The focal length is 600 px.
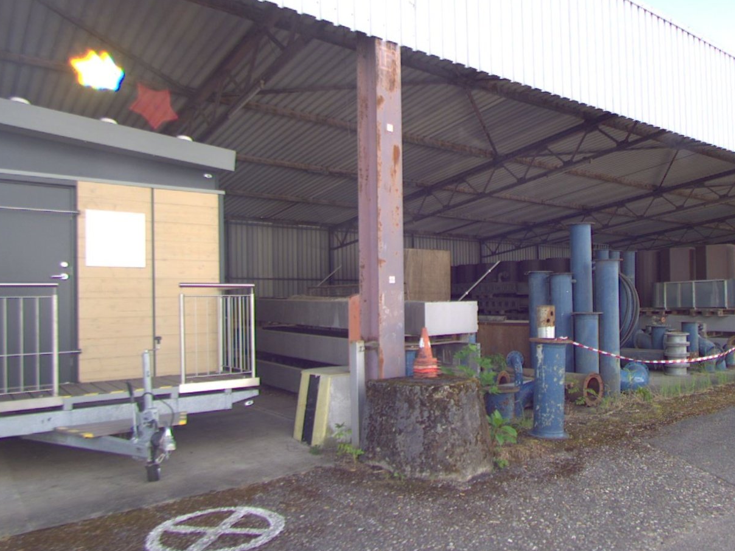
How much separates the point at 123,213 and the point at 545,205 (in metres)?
17.5

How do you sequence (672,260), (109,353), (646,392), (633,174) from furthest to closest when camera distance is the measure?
(633,174)
(672,260)
(646,392)
(109,353)

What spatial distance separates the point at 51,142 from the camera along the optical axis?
6.25 metres

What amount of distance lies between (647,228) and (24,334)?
27092 millimetres

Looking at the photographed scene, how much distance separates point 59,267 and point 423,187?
12793 millimetres

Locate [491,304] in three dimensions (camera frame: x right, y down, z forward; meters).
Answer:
(4.02, 0.89, 19.05)

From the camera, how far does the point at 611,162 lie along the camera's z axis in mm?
16598

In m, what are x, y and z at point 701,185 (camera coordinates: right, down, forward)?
(11.49, -2.99, 19.84)

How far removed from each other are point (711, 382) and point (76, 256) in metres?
8.91

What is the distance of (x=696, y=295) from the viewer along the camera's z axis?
45.6ft

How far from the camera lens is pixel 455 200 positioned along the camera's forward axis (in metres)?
20.0

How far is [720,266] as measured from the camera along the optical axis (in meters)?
14.2

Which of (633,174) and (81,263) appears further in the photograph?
(633,174)

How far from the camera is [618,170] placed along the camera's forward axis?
1742 centimetres

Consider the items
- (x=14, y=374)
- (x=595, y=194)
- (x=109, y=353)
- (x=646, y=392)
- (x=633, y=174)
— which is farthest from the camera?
(x=595, y=194)

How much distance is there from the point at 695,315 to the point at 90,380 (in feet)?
41.5

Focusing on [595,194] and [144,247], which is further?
[595,194]

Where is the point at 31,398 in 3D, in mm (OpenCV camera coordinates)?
(-2653, 945, 5075)

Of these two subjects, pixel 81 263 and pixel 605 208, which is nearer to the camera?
pixel 81 263

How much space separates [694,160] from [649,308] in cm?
550

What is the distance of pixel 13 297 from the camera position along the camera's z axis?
603 centimetres

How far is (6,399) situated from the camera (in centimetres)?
512

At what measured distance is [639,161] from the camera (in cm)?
1668
